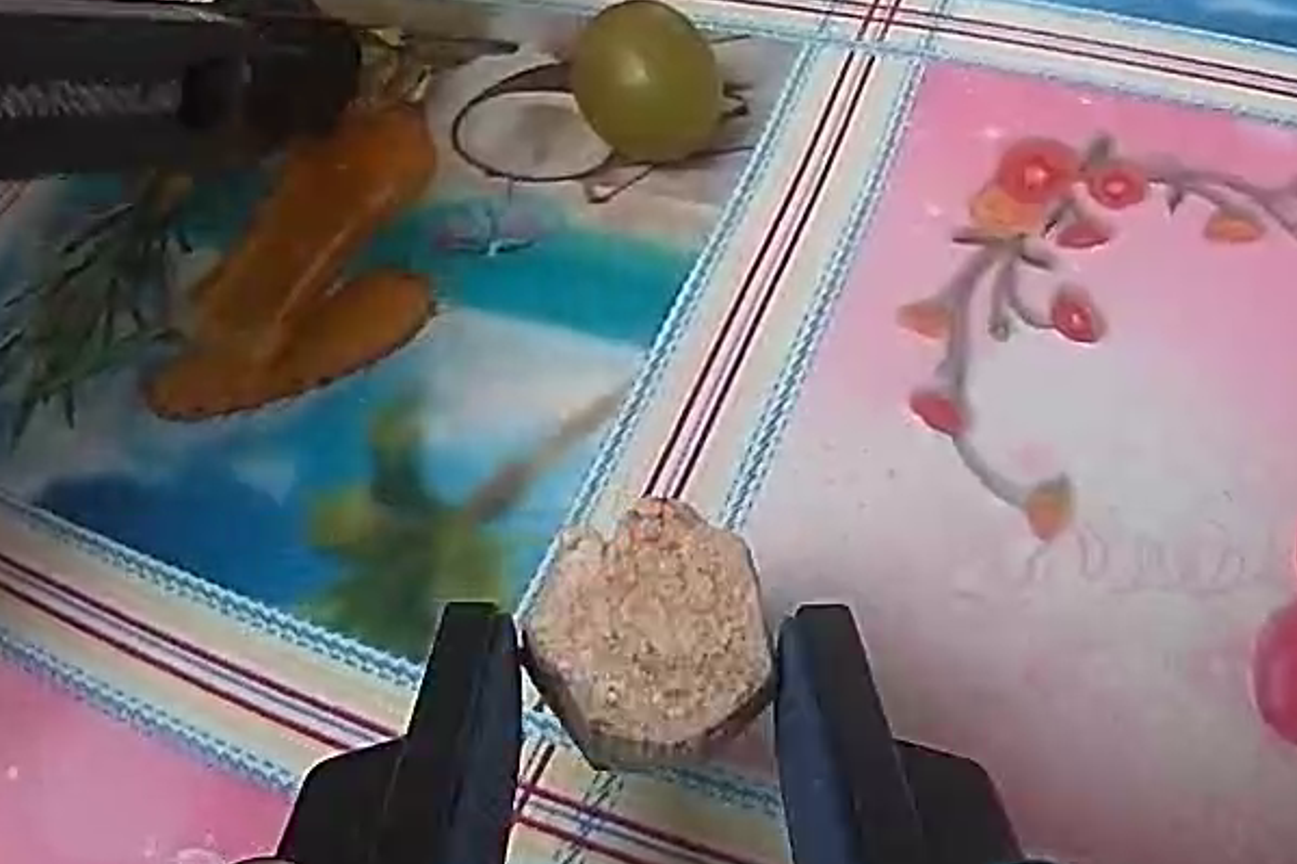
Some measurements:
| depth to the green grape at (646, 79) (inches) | 8 |
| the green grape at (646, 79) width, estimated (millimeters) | 23 |
